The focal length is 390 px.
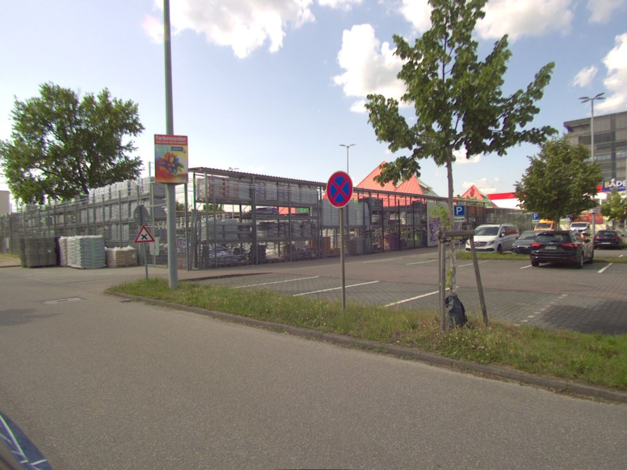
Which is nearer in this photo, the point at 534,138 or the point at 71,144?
the point at 534,138

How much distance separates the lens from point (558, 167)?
724 inches

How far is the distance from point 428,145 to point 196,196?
15.9 m

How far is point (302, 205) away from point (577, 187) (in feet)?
45.4

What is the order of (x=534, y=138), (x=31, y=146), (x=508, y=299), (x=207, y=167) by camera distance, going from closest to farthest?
1. (x=534, y=138)
2. (x=508, y=299)
3. (x=207, y=167)
4. (x=31, y=146)

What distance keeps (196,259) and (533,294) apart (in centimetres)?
1511

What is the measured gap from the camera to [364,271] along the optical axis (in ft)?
52.7

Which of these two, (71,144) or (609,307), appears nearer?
(609,307)

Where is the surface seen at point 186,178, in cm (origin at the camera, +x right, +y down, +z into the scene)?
(-330, -144, 1020)

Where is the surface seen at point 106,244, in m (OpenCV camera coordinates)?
(-12.65, 0.58, 24.00)

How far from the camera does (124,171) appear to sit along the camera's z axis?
5381cm

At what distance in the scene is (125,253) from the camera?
20553 millimetres

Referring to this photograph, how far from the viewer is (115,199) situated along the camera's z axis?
2431 centimetres

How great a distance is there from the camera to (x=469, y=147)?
5.45 meters

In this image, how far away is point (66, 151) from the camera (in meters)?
55.4

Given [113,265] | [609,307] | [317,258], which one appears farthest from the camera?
[317,258]

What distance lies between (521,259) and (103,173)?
172ft

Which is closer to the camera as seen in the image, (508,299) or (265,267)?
(508,299)

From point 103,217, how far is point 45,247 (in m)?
3.55

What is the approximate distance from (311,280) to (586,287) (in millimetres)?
7729

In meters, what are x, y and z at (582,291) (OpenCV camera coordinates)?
(6.39, 1.32, 9.23)

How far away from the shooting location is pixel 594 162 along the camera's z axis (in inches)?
727

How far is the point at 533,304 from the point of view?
7.75 meters
